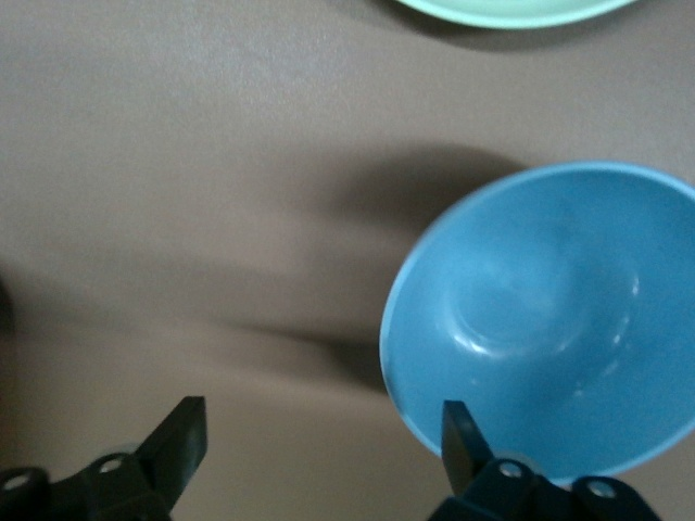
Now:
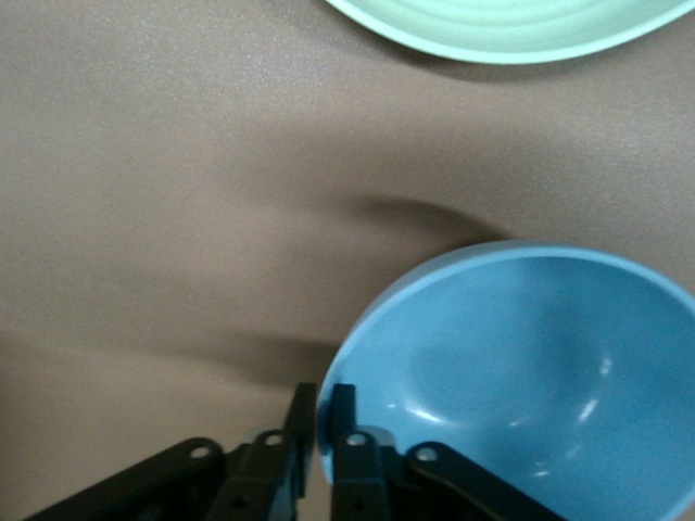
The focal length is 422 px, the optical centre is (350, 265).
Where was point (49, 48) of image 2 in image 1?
[108, 23]
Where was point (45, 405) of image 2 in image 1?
[88, 355]
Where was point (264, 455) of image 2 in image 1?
on the gripper
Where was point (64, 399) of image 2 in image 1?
[106, 350]
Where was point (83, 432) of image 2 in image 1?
[121, 382]
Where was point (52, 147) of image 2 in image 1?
[106, 112]
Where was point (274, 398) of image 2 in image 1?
[299, 348]
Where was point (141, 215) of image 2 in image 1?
[183, 174]
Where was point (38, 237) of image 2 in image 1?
[90, 195]
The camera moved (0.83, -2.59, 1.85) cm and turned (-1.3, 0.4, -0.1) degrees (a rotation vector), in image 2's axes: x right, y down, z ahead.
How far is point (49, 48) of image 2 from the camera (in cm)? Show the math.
Same point in image 1: (108, 23)
Lens distortion: small
Without the rotation = (108, 23) rotated by (1.3, -0.4, 0.1) degrees = (101, 9)
Disparity in x = 101 - 49 = 52 px
Pixels from centre = 101 - 350 = -249 px
Depth = (focal length * move right - pixels from centre * move ahead) / disparity = (422 * 0.83 - (-249) * 1.85) / 52 = (350.26 - (-460.65)) / 52 = 810.91 / 52 = 15.6 cm
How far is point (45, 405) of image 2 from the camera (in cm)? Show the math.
Same point in image 1: (88, 355)
Lens distortion: small
Without the rotation = (88, 355) rotated by (1.3, -0.4, 0.1) degrees = (85, 345)
Disparity in y = 345 - 405 = -60 px
Pixels from centre = 345 - 265 = 80 px
Depth = (focal length * move down - pixels from centre * move ahead) / disparity = (422 * (-2.59) - 80 * 1.85) / (-60) = (-1092.98 - 148) / (-60) = -1240.98 / (-60) = 20.7 cm
